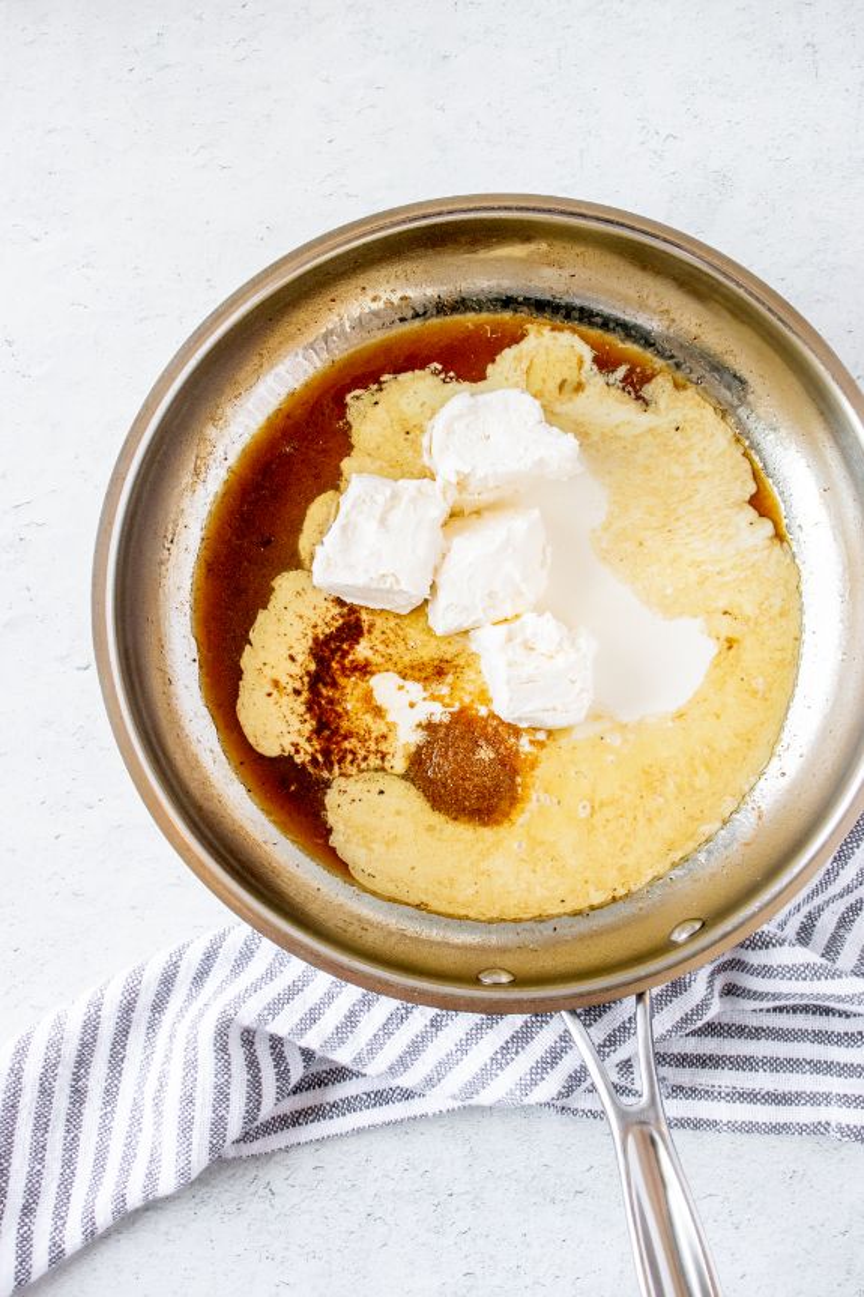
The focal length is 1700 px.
Operator: I'd like the real length of the white cream at 613,610, please. Answer in cm. Number only.
Robot: 9.1
Operator: Estimate the distance that separates the cream cheese cube at 495,447 and the white cream at 613,610. Answer in cm. Number only.
Robot: 7.1
Operator: What is the maximum extent of the cream cheese cube at 495,447 (cm)? Number only.
Robot: 5.1
